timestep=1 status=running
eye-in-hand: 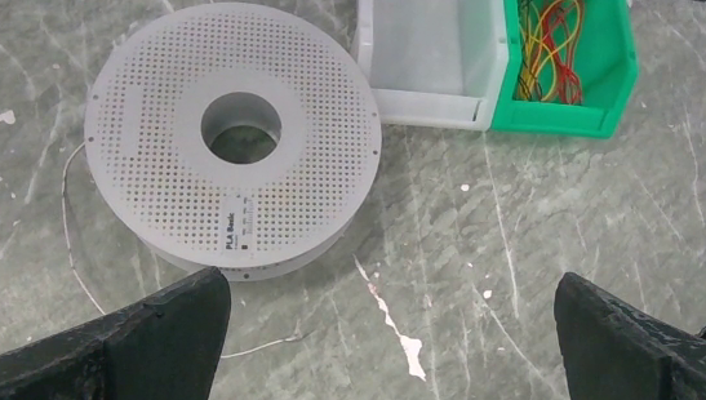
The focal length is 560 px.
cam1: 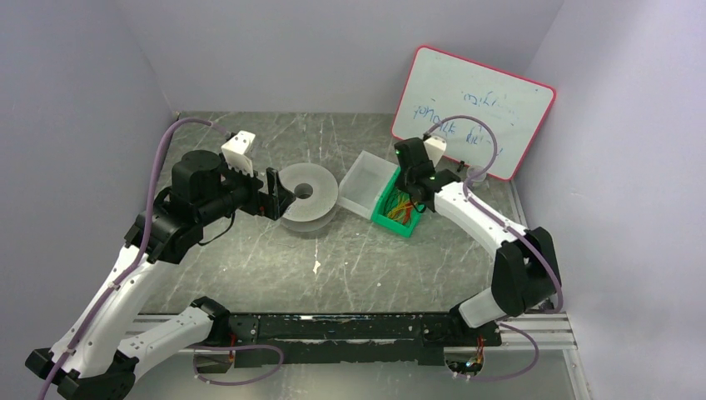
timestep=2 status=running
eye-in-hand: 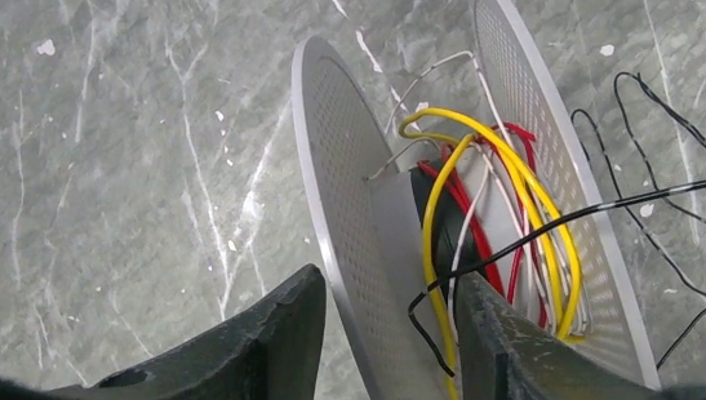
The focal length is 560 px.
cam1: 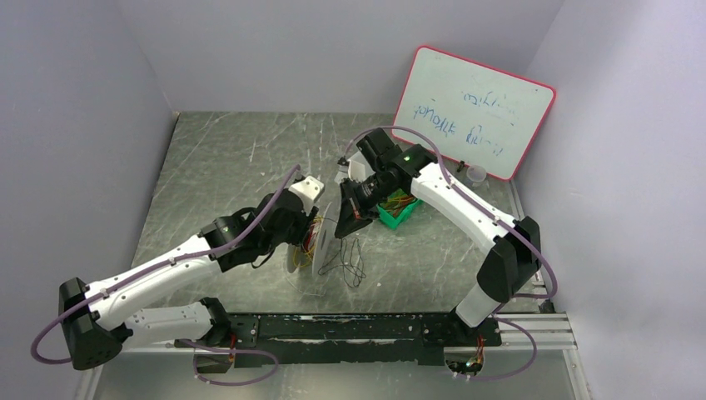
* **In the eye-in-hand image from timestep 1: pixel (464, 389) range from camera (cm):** 43.9
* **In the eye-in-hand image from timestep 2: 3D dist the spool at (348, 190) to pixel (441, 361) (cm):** 7.1
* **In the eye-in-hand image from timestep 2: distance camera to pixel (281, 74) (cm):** 35.8
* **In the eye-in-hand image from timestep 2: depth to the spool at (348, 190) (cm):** 16.9
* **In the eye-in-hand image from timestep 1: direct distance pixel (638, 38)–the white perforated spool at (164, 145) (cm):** 48.5
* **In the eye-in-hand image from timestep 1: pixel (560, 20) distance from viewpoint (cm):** 53.5
